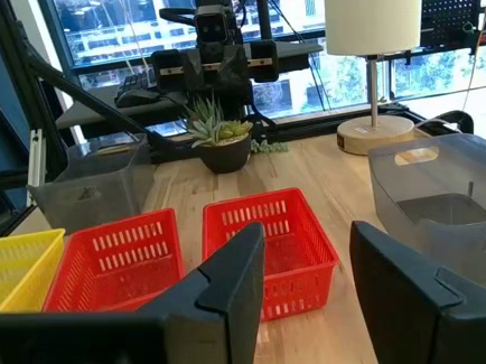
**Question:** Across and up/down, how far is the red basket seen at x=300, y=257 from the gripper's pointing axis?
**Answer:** Go 0.017 metres right and 0.167 metres down.

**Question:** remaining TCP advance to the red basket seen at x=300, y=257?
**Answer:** Estimated 0.245 metres.

